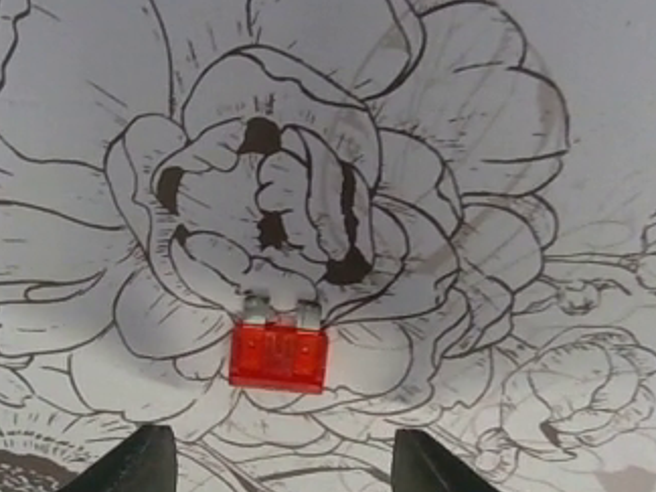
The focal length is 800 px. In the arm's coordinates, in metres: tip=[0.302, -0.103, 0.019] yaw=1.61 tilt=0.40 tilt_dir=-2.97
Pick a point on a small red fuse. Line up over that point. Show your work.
Small red fuse: at (278, 349)
Going straight down, the gripper lands at: (264, 400)
Gap right in the picture ≈ 0.004 m
Gap up in the picture ≈ 0.014 m
Picture right, in the arm's axes = (cos(yaw), sin(yaw)) = (cos(1.61), sin(1.61)) = (-0.039, 0.999)
Picture up, in the arm's axes = (-sin(yaw), cos(yaw)) = (-0.999, -0.039)
Move = gap right × picture right + gap up × picture up = 0.004 × (-0.039, 0.999) + 0.014 × (-0.999, -0.039) = (-0.014, 0.003) m
Goal = tip + move = (0.302, -0.103) + (-0.014, 0.003) = (0.288, -0.100) m
Distance to move = √((-0.014)² + 0.003²) = 0.014 m
Lined up already (within 0.02 m)? 0.014 < 0.02, so yes
